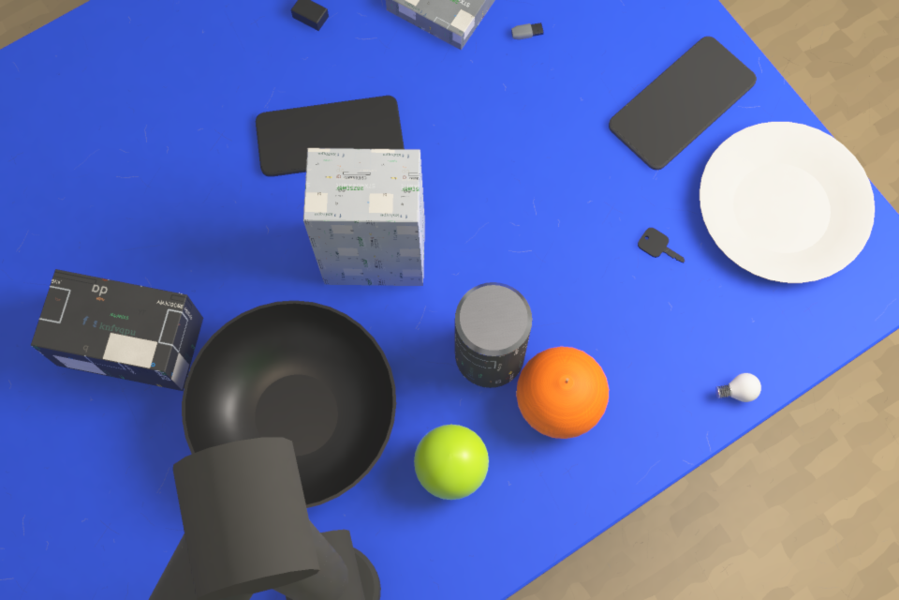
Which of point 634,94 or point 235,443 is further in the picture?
point 634,94

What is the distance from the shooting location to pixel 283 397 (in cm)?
108.9

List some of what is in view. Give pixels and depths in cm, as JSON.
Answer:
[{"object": "USB stick", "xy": [526, 31], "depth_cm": 120.0}, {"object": "ball", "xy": [451, 461], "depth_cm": 100.7}]

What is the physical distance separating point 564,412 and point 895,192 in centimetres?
111.7

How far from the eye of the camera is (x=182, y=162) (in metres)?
1.17

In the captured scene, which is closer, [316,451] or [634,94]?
[316,451]

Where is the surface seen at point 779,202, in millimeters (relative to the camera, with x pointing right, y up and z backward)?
(326, 97, -1147)

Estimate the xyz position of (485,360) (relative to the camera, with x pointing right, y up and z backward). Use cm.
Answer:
(3.1, -5.2, -99.8)

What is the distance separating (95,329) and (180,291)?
11.0 centimetres

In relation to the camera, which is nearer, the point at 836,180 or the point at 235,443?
the point at 235,443

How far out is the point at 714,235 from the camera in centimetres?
111.6

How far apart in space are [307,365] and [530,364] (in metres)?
0.21

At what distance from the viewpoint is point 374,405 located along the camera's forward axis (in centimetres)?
106.9

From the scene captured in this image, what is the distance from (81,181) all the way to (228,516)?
71.3cm

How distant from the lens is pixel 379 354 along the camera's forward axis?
3.456ft

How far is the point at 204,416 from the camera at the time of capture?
1059 mm

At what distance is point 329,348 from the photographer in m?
1.09

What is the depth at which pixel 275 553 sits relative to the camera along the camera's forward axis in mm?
535
